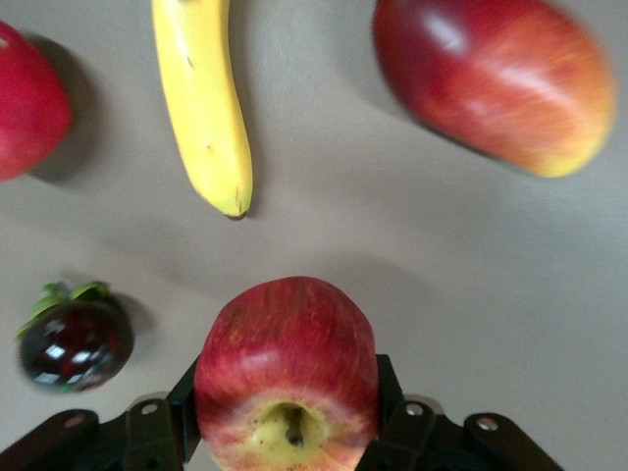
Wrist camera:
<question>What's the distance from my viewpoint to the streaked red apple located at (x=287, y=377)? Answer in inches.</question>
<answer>About 4.9 in.</answer>
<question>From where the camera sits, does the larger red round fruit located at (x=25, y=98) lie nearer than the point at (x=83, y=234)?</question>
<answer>Yes</answer>
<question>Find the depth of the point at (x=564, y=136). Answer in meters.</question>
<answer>0.164 m.</answer>
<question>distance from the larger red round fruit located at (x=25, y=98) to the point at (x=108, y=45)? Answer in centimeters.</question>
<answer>Approximately 5.5 cm.</answer>
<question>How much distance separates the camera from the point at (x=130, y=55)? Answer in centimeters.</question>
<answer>The point at (x=130, y=55) sits about 20.7 cm away.</answer>
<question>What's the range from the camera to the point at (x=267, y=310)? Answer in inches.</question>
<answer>Roughly 5.5 in from the viewpoint.</answer>
